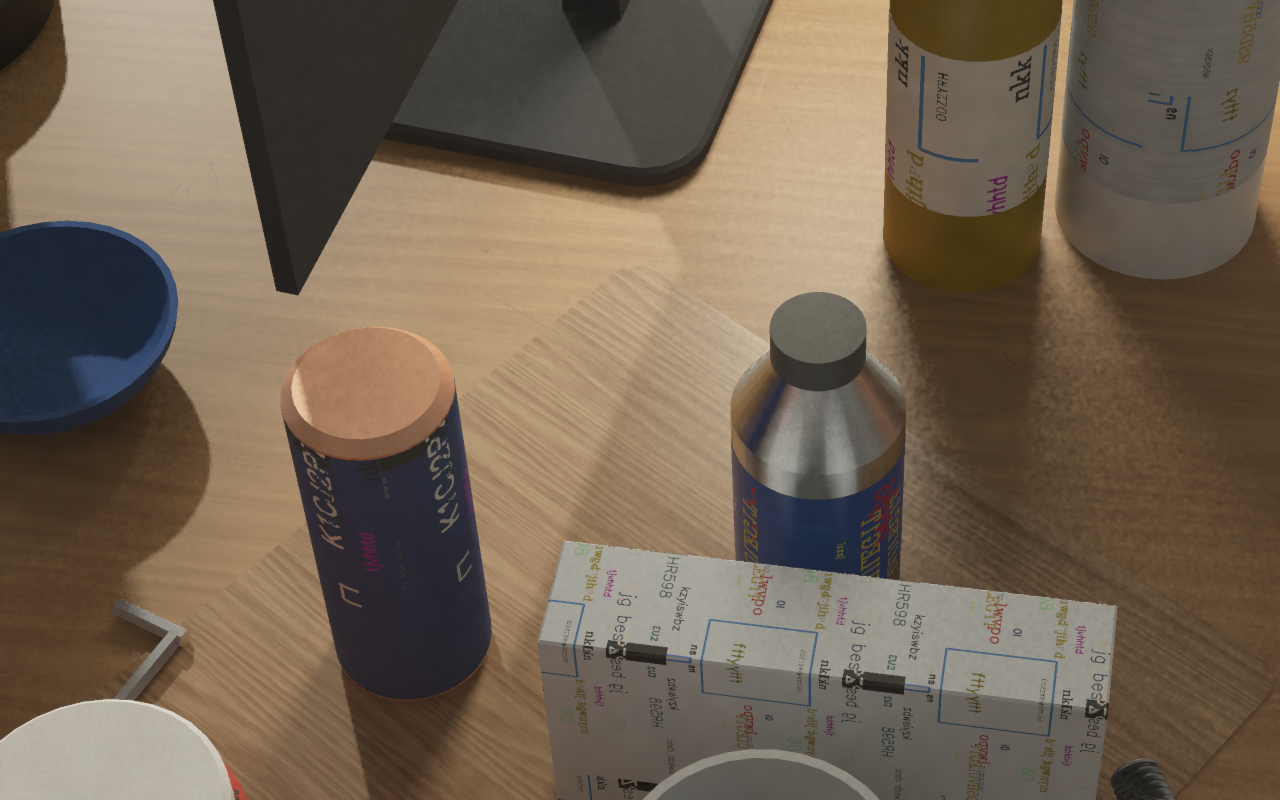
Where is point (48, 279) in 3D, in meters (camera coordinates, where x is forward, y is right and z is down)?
(1.026, -0.224, -0.046)

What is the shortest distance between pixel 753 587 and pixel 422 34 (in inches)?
10.33

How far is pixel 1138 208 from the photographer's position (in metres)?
0.990

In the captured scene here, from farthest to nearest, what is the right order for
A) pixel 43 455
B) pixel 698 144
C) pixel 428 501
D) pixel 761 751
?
pixel 698 144 → pixel 43 455 → pixel 428 501 → pixel 761 751

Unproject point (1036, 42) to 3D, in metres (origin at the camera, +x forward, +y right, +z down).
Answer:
(0.931, 0.136, -0.123)

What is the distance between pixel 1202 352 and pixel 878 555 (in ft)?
0.572

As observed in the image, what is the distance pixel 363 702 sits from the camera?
2.970 feet

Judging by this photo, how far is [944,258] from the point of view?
1.004 metres

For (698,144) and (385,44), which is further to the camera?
(698,144)

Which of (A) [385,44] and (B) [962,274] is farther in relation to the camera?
(B) [962,274]

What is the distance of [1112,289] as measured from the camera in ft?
3.323

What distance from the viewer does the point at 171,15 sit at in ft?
3.745

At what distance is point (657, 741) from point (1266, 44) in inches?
12.91

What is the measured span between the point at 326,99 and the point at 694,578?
0.205 meters

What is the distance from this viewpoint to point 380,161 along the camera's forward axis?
1.077 m

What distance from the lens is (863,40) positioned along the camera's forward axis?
1110 mm

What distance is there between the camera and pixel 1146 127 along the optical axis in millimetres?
960
